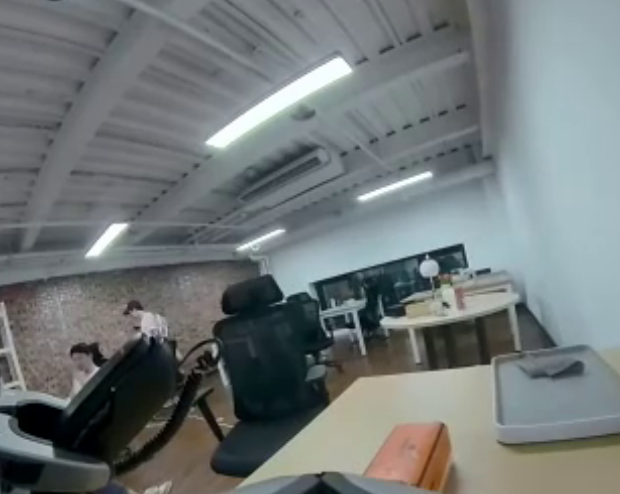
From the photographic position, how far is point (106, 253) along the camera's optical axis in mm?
4434

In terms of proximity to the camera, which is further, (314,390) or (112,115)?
(112,115)

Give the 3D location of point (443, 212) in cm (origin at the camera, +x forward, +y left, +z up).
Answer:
(501.4, -223.2, 64.7)

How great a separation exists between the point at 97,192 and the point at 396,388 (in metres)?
4.109

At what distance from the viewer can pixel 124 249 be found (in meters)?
4.666

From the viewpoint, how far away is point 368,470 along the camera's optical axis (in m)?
0.317

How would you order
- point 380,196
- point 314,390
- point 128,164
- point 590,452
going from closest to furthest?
point 590,452
point 314,390
point 128,164
point 380,196

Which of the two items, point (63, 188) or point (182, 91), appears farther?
point (63, 188)

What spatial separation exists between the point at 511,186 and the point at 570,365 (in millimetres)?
3432

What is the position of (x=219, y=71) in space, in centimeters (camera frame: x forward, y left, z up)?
(240.6, 72.5, 144.1)

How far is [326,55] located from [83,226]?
3.990m

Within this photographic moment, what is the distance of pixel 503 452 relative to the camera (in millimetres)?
343

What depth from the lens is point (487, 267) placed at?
4.659 meters

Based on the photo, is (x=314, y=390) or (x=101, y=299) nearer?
(x=314, y=390)

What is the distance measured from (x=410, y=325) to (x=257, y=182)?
3300 millimetres

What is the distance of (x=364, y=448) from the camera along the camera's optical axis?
0.484 metres

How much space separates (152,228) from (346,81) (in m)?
3.502

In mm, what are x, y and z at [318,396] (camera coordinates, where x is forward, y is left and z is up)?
(1393, -35, -739)

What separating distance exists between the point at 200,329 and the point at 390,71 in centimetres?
500.2

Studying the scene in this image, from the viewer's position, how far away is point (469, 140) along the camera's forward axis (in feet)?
15.779

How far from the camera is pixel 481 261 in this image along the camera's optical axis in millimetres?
4703

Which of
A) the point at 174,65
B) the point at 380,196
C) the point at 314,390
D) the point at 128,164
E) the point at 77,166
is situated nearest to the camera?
the point at 314,390

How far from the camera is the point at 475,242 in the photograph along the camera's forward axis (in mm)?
4768
